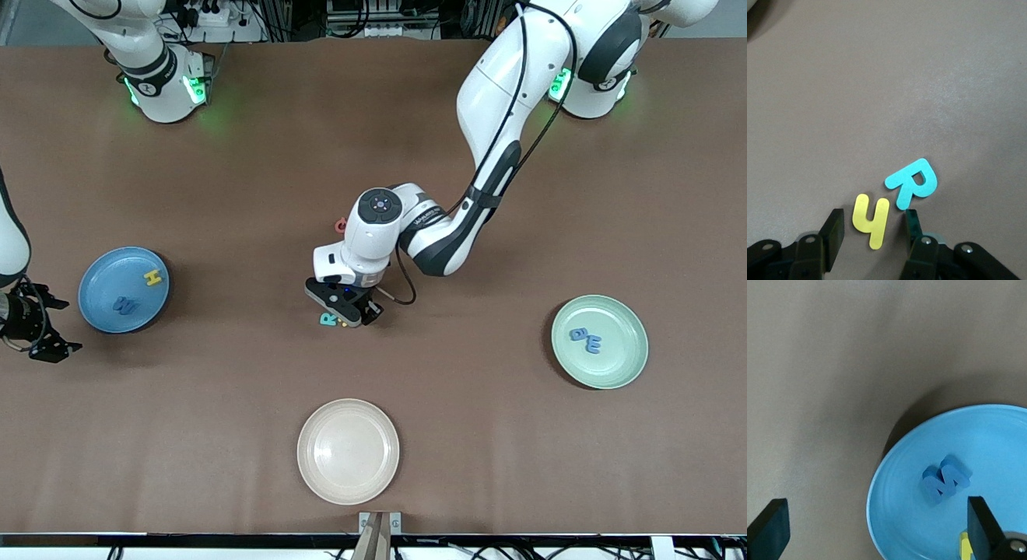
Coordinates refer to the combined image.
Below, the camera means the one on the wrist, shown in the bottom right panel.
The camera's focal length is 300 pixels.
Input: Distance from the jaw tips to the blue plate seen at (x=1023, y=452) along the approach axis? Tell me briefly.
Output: 10.5 cm ahead.
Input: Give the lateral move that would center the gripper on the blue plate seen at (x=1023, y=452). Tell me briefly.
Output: 12.3 cm to the right, roughly.
